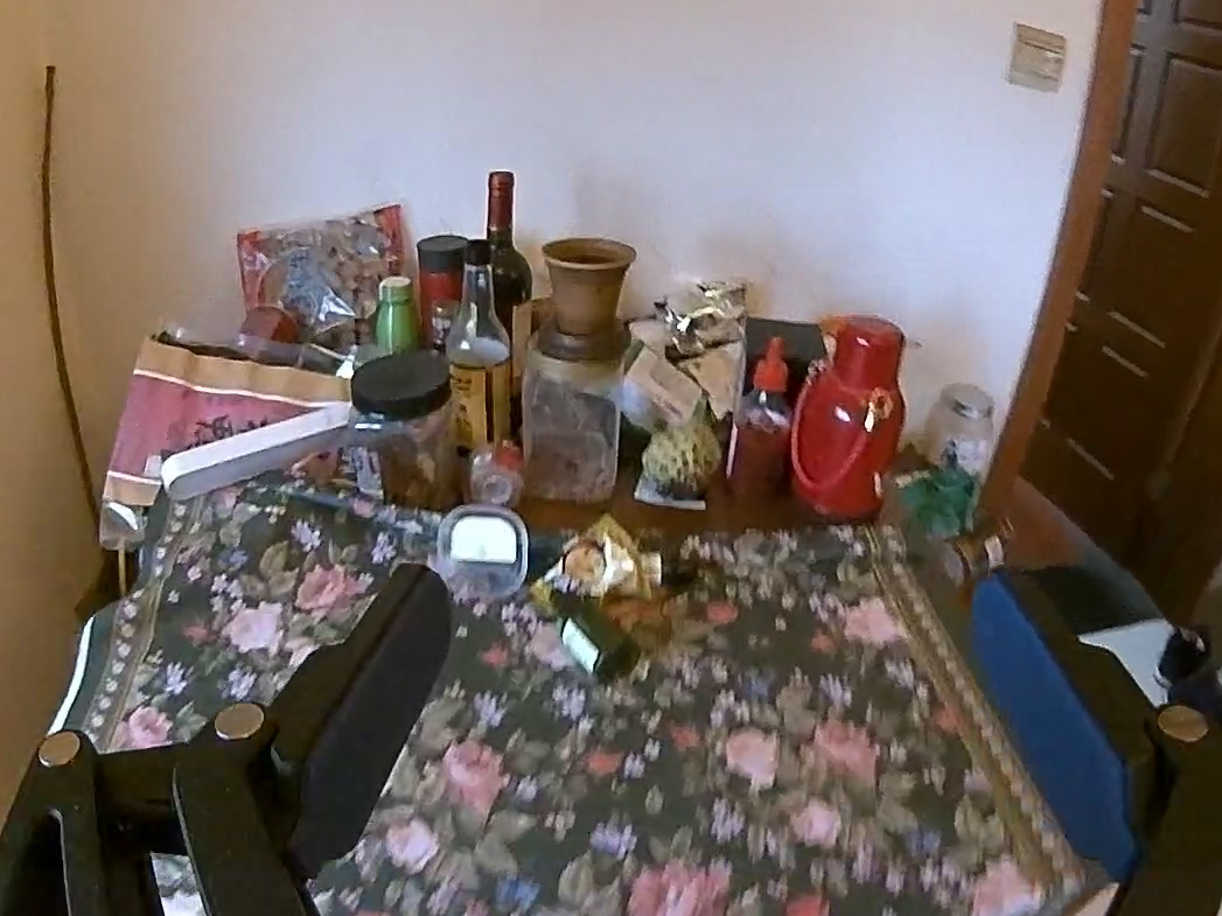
The longest measurement of the red flask seen at [849, 414] is around 19.3 cm.
The estimated width of the red flask seen at [849, 414] is 10.0 cm.
A straight line from the floral cloth seen at [797, 804] to the red flask seen at [849, 414] would be 34.7 cm long.
Of the red flask seen at [849, 414] and the floral cloth seen at [797, 804], the one in front from the camera's view is the floral cloth.
